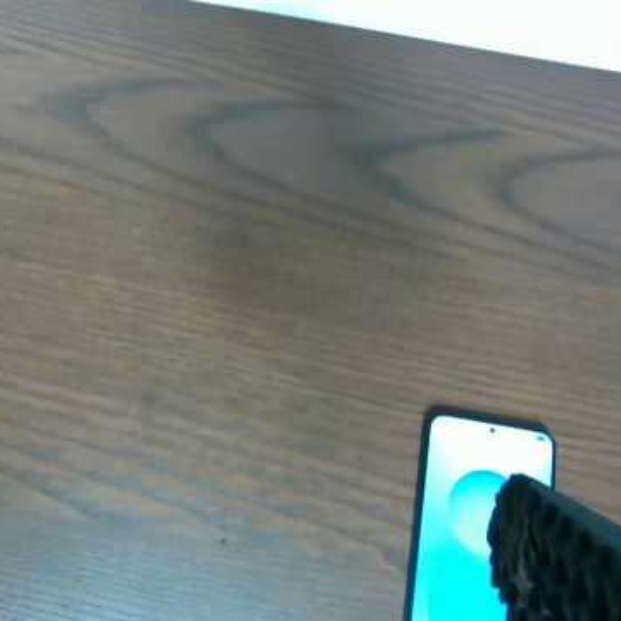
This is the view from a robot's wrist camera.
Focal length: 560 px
To line the gripper up with the phone at pixel (483, 447), it needs to move 147 mm to the right.
Moving straight along its axis, the tool tip reaches the level of the phone at pixel (483, 447) after 183 mm.
